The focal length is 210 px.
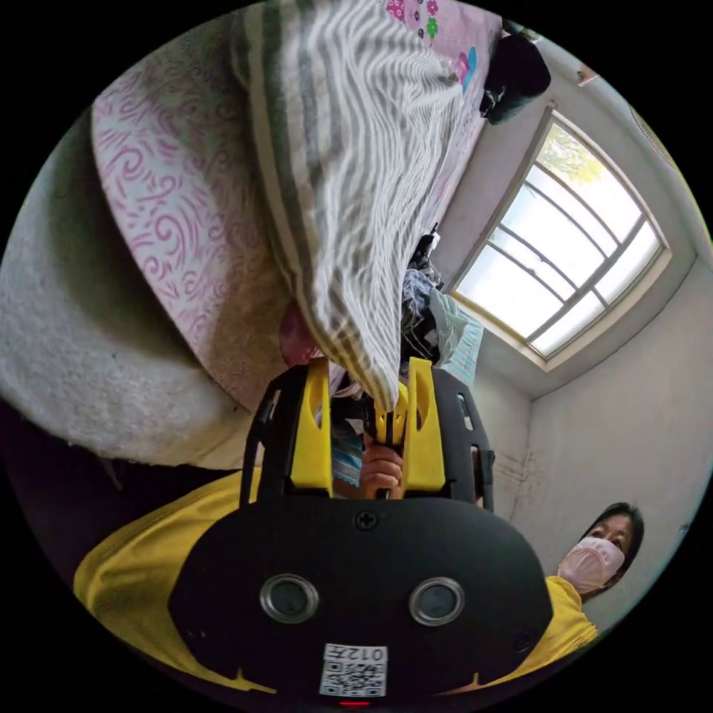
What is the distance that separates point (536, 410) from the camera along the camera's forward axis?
2502 mm

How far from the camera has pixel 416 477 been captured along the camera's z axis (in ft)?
0.21

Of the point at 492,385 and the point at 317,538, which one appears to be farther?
the point at 492,385

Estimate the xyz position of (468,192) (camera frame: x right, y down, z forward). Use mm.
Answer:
(1030, -1581, 1411)

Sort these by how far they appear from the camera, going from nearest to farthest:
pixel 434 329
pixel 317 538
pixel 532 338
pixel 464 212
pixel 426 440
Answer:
pixel 317 538 < pixel 426 440 < pixel 434 329 < pixel 464 212 < pixel 532 338

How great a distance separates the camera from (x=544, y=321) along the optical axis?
6.579 ft

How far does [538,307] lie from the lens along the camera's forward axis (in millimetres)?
1940

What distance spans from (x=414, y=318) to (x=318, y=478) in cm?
94.0

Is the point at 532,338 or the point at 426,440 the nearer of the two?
the point at 426,440

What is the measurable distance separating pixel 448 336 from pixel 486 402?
6.846ft

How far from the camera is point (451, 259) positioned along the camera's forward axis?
6.559ft

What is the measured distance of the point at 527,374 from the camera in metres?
2.45

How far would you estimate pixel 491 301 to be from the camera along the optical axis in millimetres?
2292

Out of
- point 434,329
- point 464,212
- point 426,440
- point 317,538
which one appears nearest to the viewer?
point 317,538

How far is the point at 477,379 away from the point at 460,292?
1.20 meters

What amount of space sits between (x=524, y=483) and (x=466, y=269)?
280.9 centimetres

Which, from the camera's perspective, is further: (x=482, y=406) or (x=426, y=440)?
(x=482, y=406)

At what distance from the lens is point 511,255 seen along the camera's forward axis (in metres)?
1.74

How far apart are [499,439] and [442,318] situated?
2.31 metres

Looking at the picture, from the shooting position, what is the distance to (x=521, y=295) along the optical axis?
1.98m

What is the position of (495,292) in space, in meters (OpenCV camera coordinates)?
(1.689, -0.858, 2.169)

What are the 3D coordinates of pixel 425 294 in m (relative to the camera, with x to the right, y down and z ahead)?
(0.324, -0.323, 0.943)

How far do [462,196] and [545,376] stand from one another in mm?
2569
